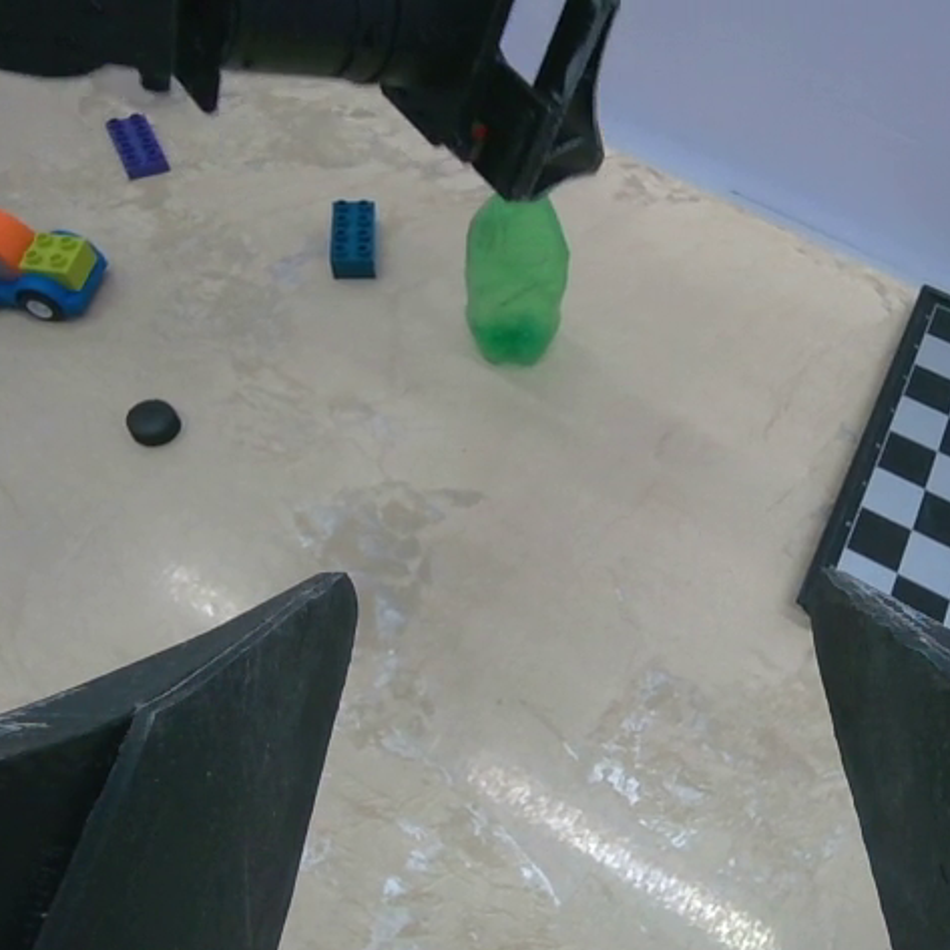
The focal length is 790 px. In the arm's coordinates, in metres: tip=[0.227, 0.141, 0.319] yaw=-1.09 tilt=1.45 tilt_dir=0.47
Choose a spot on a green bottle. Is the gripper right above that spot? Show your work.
Green bottle: at (517, 246)
Where the gripper would land: (526, 847)
Gap right in the image ≈ -0.024 m
Gap up in the image ≈ 0.313 m
Image right, in the arm's axes = (cos(yaw), sin(yaw)) = (cos(-1.09), sin(-1.09)) = (0.462, -0.887)
Image up, in the arm's axes = (-sin(yaw), cos(yaw)) = (0.887, 0.462)
Move = gap right * image right + gap up * image up = -0.024 * (0.462, -0.887) + 0.313 * (0.887, 0.462) = (0.267, 0.166) m
New position = tip + move = (0.227, 0.141) + (0.267, 0.166) = (0.494, 0.307) m
Distance to move = sqrt(0.267^2 + 0.166^2) = 0.314 m
Lined up (within 0.02 m)? 0.314 >= 0.02, so no
